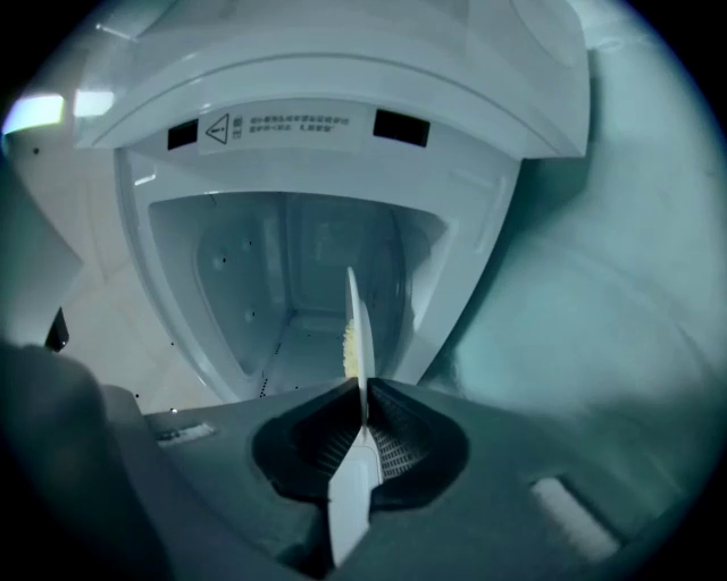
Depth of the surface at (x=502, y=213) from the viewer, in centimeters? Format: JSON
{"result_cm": 6.5}
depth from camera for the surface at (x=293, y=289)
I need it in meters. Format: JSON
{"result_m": 0.357}
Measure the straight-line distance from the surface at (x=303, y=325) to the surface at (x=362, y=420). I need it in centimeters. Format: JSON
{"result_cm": 31.4}
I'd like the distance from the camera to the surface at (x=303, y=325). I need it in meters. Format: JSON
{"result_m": 0.378}
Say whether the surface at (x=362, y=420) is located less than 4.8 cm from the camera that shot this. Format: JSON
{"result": false}
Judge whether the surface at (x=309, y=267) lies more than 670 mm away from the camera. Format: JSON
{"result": false}
